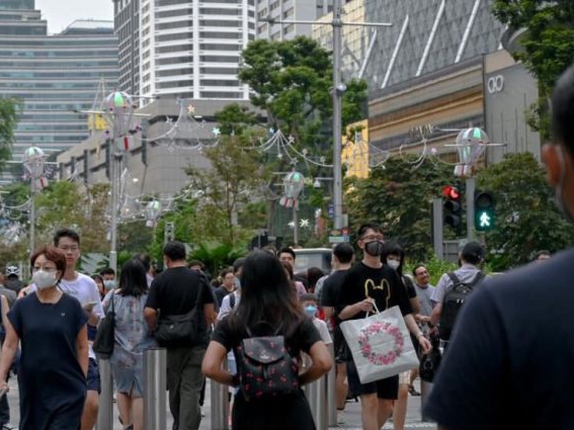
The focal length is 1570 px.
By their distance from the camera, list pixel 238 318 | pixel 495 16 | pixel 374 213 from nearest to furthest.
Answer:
1. pixel 238 318
2. pixel 495 16
3. pixel 374 213

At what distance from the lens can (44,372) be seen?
9810 mm

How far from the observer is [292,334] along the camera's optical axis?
7.57m

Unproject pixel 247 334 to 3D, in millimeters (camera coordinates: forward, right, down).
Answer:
(7533, -190, 575)

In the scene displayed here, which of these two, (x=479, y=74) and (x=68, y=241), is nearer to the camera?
(x=68, y=241)

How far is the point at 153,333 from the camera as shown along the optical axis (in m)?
13.1

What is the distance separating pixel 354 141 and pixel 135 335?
53.1 metres

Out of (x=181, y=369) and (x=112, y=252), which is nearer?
(x=181, y=369)

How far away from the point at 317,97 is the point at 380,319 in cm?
5441

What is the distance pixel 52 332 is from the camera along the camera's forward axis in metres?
9.84

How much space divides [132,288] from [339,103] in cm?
2656

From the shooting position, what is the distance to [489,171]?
169 feet

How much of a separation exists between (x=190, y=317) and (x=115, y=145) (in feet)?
89.4

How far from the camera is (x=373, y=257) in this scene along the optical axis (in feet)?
39.5

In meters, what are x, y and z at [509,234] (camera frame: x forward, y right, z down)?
(46.32, 6.56, 0.57)

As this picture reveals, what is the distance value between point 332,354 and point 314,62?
179ft

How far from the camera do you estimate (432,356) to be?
1323 cm

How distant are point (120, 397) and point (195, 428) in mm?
1223

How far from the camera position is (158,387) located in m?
12.7

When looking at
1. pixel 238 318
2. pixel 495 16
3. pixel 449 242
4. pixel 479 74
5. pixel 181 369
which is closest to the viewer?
pixel 238 318

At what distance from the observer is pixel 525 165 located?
50.2 metres

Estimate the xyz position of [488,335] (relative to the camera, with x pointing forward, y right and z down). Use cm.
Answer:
(285, 37, 22)
